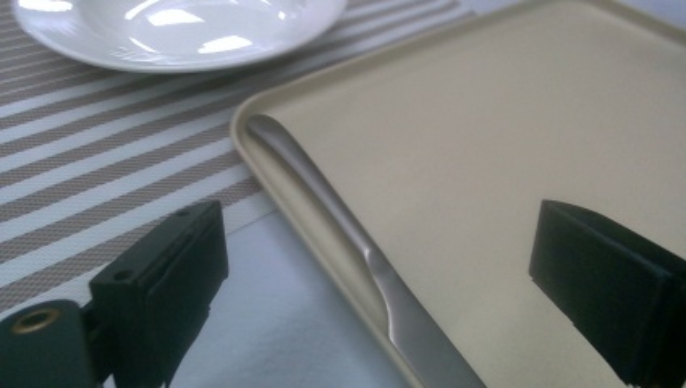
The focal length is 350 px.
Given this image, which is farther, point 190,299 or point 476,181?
point 476,181

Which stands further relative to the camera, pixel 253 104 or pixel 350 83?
pixel 350 83

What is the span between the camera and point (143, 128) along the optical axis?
201 mm

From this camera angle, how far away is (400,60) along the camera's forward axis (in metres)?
0.25

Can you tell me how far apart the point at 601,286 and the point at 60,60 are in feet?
1.02

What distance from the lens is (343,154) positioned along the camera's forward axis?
0.20 meters

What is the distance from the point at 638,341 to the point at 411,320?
0.09 m

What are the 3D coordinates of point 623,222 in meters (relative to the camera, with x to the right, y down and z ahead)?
(0.152, 0.015, 0.189)

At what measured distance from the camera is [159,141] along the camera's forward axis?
0.20 m

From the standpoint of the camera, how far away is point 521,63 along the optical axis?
0.27 m

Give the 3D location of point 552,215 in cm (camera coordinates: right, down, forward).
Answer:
(5.0, 0.5, 8.4)

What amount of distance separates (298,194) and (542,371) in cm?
13.3

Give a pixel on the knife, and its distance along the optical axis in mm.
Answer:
(381,275), 158 mm

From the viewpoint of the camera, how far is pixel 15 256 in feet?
0.50

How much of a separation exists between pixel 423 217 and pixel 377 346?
0.07m

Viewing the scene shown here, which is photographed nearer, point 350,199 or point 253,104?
point 350,199

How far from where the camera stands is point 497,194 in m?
0.19

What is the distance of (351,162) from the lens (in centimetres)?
19.6
